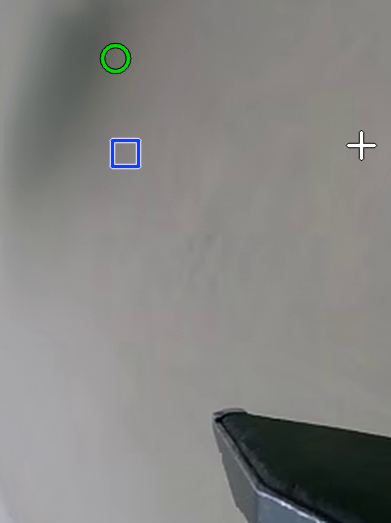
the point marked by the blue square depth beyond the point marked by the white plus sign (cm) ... 7.2
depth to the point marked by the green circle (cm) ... 28.4
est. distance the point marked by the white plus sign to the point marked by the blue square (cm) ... 10.6
